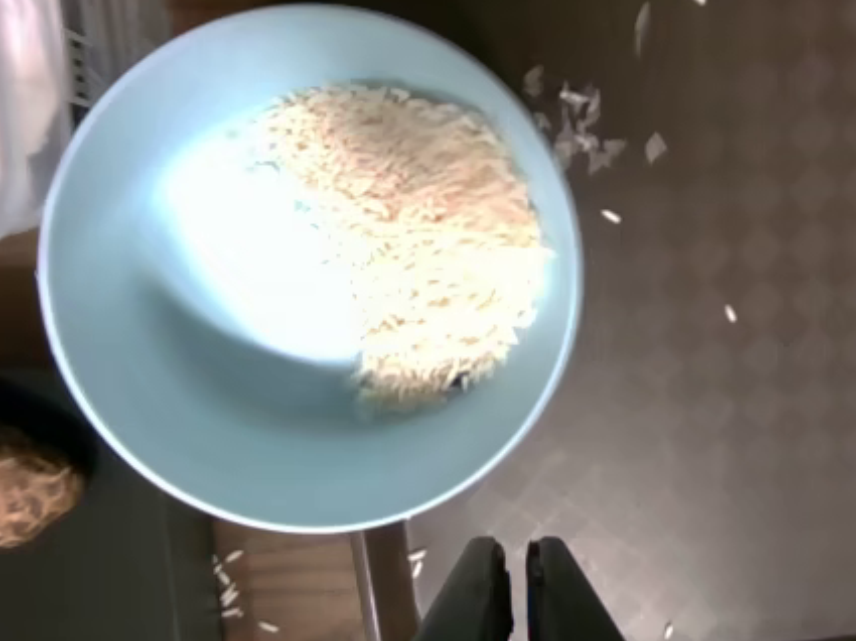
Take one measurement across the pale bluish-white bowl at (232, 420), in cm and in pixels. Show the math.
Real size: about 12.3 cm
Edge pixels: (39, 269), (581, 269)
Size in pixels = 581 - 39 = 542 px
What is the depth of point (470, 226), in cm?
18.0
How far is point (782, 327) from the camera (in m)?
0.218
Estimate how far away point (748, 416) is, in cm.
22.3
